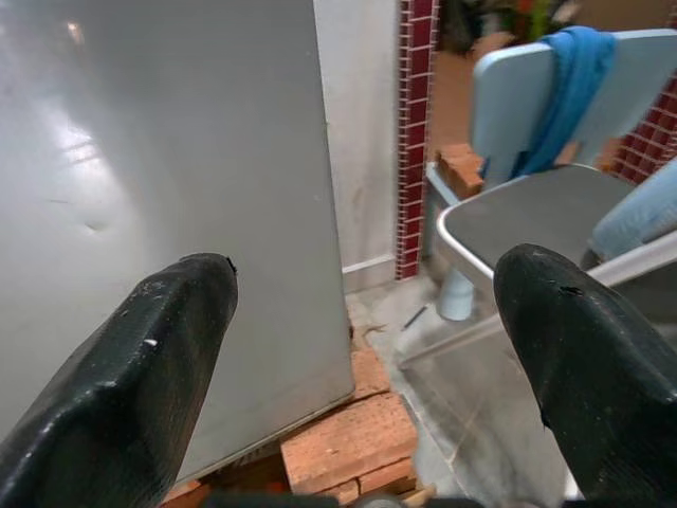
Operator: Distance of point (x=613, y=79) relative to point (x=305, y=204)? In inches, please. Roughly is fine.
Robot: 24
Operator: how far away is point (x=493, y=493) from the camera in this shot
In inches, please. Roughly is fine.
Robot: 31
Operator: Between point (x=505, y=457) and point (x=597, y=332), which is at greater depth?
Robot: point (x=505, y=457)
Operator: From the camera's point of view, which is nearer: point (x=305, y=204) or point (x=601, y=433)?
Robot: point (x=601, y=433)
Operator: Seen from the camera, which is farther off, point (x=400, y=238) or point (x=613, y=79)?
Robot: point (x=400, y=238)
